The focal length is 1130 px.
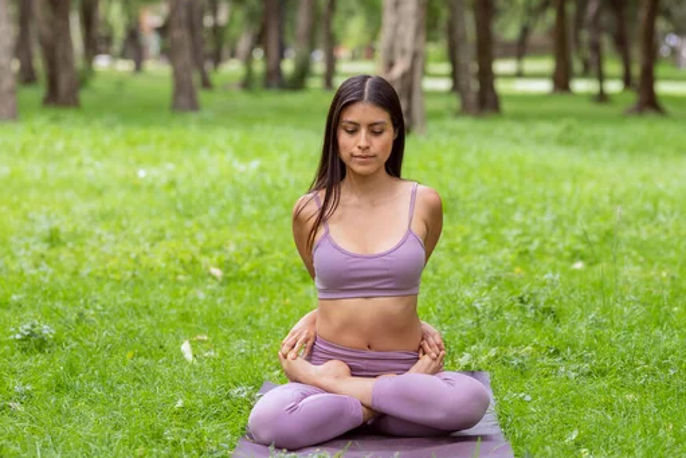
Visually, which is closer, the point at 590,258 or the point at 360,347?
the point at 360,347

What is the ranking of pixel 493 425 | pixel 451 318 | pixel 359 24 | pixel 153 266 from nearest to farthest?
pixel 493 425 < pixel 451 318 < pixel 153 266 < pixel 359 24

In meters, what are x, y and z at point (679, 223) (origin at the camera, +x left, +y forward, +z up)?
(-2.85, 9.49, 0.05)

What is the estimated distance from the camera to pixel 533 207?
10117mm

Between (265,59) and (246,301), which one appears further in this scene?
(265,59)

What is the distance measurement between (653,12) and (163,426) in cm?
1993

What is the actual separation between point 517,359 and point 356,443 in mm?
1579

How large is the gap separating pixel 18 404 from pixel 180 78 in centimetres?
1656

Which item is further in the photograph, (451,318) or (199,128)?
(199,128)

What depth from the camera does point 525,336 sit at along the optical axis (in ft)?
20.2

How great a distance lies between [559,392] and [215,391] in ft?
5.26

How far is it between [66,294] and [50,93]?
57.1 feet

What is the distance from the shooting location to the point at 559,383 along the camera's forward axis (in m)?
5.39

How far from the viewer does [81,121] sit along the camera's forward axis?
1745cm

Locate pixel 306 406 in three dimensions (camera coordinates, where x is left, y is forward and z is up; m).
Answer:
(0.14, 4.28, -0.67)

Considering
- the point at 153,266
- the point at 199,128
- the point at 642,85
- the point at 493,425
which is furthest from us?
the point at 642,85

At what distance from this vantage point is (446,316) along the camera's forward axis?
6.63 meters

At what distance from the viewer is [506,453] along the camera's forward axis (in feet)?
13.9

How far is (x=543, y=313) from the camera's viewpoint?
662 cm

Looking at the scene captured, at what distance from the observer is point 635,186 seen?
1138 cm

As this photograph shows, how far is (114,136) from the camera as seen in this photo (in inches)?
578

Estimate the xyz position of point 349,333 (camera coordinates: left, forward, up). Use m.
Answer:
(-0.03, 4.66, -0.43)

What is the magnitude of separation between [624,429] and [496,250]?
4.05 metres
